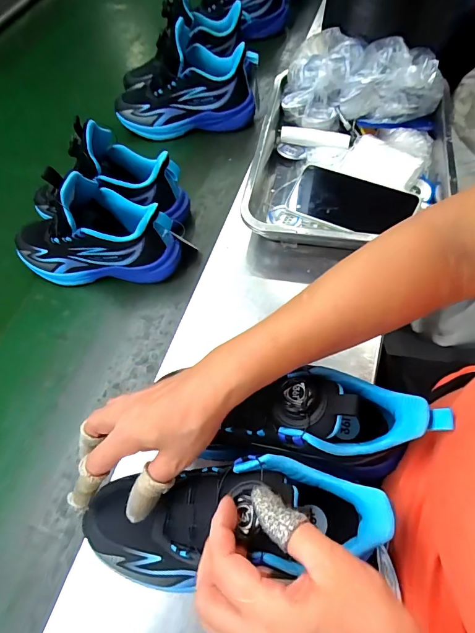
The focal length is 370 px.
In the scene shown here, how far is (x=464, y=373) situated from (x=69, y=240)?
1.607ft

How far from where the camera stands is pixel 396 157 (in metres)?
0.492

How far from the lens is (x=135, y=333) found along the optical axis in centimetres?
48.2

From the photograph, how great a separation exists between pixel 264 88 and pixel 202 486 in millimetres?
758

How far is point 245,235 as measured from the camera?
0.507m

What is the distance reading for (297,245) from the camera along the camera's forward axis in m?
0.498

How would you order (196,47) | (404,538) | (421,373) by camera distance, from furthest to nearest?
(196,47), (421,373), (404,538)

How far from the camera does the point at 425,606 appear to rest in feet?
0.814

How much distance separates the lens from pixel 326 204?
49.8 cm

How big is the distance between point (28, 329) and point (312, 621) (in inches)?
18.65

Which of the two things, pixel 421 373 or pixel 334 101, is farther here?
pixel 334 101

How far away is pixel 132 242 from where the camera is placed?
1.496 feet

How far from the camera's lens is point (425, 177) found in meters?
0.512

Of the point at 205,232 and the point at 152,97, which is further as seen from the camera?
the point at 152,97

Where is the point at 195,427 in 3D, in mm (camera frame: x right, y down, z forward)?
(-29, 75, 248)

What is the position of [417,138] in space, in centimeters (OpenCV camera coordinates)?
(25.7, -25.5, 52.7)

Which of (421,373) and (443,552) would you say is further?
(421,373)

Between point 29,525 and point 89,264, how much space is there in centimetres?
30.8

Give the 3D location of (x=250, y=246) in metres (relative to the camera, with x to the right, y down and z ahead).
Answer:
(0.018, -0.095, 0.505)

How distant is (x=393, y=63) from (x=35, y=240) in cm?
55.2

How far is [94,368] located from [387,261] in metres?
0.368

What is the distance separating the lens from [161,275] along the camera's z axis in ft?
1.659

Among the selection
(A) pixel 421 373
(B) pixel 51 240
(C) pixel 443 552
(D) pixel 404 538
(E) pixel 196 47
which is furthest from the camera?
(E) pixel 196 47
